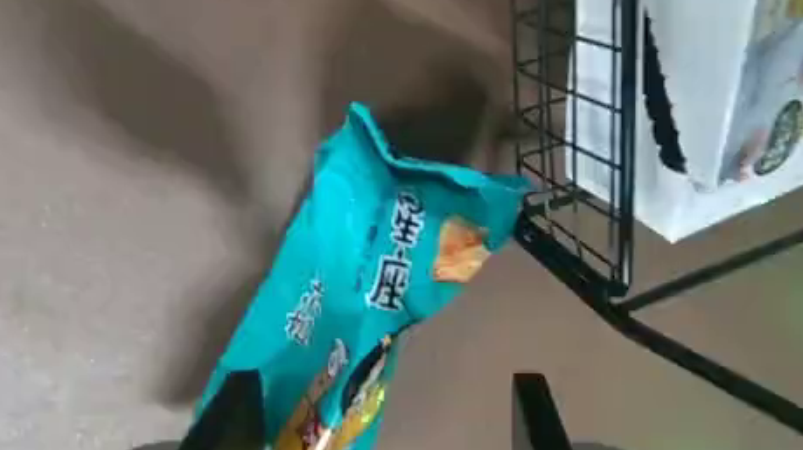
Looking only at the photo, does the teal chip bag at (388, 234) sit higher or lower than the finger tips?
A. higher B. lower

A

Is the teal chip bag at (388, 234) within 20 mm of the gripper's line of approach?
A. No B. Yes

A

